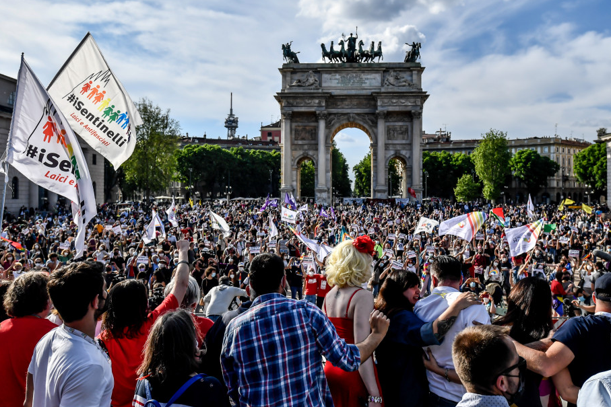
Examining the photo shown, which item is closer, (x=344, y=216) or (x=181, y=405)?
(x=181, y=405)

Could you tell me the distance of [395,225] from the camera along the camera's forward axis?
77.4ft

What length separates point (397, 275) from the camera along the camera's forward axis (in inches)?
144

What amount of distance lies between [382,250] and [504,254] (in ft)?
14.2

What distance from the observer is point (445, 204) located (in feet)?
190

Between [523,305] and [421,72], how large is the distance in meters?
52.3

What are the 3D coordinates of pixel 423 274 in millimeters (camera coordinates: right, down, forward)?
(3159, 1906, 13087)

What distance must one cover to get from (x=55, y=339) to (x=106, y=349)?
65 centimetres

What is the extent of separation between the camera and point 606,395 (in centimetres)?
220

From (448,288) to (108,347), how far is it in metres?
2.46

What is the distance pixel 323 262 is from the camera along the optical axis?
10741 mm

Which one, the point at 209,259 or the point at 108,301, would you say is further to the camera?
the point at 209,259

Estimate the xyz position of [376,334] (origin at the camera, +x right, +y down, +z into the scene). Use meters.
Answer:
(0.45, 0.82, 3.12)

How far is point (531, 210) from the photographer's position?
1941cm

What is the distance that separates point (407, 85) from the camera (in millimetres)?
51588

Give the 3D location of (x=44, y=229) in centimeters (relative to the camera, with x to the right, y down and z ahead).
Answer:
(-1192, 116, 2337)

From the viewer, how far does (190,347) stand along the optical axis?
2.70 meters

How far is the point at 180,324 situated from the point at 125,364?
2.73 feet

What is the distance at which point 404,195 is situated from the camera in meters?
53.3

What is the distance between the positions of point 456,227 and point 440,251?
5.07ft

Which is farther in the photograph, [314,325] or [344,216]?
[344,216]

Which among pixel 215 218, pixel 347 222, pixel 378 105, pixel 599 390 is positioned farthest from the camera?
pixel 378 105

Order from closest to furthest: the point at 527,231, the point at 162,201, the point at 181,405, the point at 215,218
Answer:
the point at 181,405
the point at 527,231
the point at 215,218
the point at 162,201
